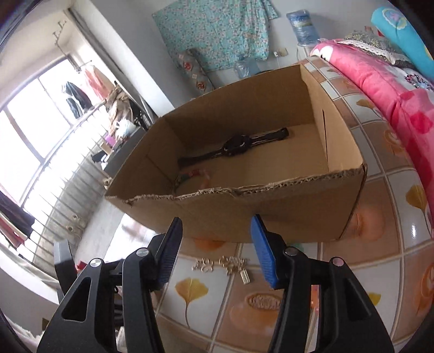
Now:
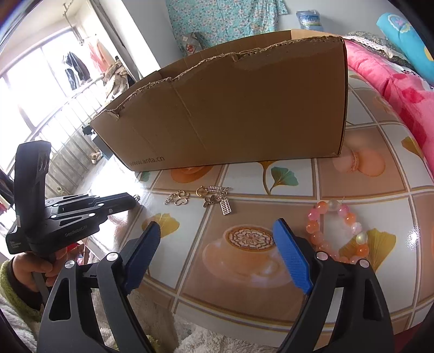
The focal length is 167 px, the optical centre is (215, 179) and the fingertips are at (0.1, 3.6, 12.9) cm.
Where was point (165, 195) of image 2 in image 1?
[191, 261]
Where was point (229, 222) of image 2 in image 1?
[249, 289]
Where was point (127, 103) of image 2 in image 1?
[137, 201]
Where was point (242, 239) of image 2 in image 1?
[259, 302]
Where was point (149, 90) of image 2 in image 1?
[155, 201]
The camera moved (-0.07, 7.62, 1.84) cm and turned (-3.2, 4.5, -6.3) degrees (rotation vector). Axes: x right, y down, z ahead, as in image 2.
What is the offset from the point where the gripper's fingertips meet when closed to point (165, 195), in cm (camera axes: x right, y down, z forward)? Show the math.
In image 1: (191, 261)
Lens distortion: too large to triangulate
Estimated depth ~ 19.1 cm
Right of the camera ~ -5.9 cm
Down from the camera ~ 1.9 cm
Offset = (right, down, depth) - fingertips = (-5.9, 1.9, 19.1) - (0.1, 3.6, 12.9) = (-6.0, -1.7, 6.2) cm
Between the fingers? no
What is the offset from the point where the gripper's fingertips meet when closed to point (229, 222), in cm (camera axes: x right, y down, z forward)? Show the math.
In image 1: (249, 289)
Lens distortion: too large to triangulate
Estimated depth ~ 13.9 cm
Right of the camera = (x - centre x) * depth / focal length = (229 - 215) * 13.9 / 167 = 1.2 cm
Down from the camera = (y - centre y) * depth / focal length = (222 - 179) * 13.9 / 167 = 3.6 cm
Offset = (right, down, depth) - fingertips = (1.2, 3.6, 13.9) - (0.1, 3.6, 12.9) = (1.1, 0.0, 1.0) cm
Between the fingers? maybe
